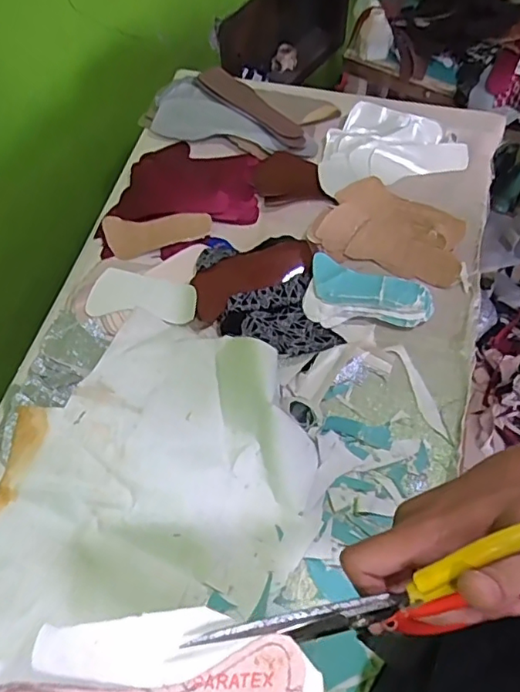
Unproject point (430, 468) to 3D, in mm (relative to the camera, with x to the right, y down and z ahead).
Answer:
(212, 152, 694)

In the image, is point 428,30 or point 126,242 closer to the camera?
point 126,242

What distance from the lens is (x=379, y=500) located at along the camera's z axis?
66.9 cm

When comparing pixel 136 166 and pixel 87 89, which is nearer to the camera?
pixel 136 166

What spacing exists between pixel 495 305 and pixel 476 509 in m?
1.55

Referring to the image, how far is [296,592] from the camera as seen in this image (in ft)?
2.06

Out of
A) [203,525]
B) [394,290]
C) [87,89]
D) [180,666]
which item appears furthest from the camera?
[87,89]

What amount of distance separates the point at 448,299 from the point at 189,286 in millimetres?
381

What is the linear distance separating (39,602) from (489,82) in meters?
1.24

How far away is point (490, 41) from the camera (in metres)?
1.20

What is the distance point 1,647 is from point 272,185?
2.428 ft

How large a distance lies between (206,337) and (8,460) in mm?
298

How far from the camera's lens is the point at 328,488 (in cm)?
68.1

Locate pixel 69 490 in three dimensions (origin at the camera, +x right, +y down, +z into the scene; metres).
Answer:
(-0.231, 0.175, 0.674)

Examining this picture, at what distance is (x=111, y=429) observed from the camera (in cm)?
69.2

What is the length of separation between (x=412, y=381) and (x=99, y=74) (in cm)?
91.8

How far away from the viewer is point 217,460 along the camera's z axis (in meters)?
0.69

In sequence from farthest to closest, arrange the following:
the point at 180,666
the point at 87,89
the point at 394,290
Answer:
the point at 87,89 → the point at 394,290 → the point at 180,666

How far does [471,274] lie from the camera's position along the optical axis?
2.746 feet

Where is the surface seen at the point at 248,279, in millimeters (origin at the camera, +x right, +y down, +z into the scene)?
(-16, -98, 816)

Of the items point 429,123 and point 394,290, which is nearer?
point 394,290

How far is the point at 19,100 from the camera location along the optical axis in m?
1.17

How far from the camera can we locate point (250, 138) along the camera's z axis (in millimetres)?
954
